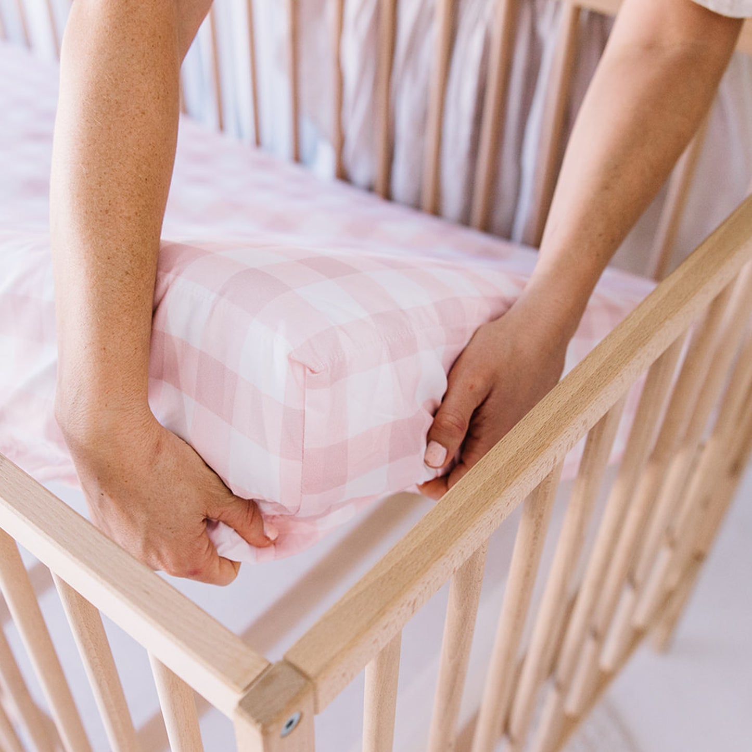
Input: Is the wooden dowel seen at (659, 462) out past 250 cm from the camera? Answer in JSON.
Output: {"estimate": false}
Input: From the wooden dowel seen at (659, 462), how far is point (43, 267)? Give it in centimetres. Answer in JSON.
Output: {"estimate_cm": 76.7}
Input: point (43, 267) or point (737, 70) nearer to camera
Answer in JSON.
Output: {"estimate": "point (43, 267)"}
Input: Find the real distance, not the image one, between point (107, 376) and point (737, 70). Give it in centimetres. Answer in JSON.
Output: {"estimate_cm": 104.9}
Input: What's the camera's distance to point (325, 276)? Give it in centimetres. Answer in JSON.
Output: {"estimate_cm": 112.0}
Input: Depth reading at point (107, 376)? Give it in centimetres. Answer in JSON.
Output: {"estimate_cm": 105.5}
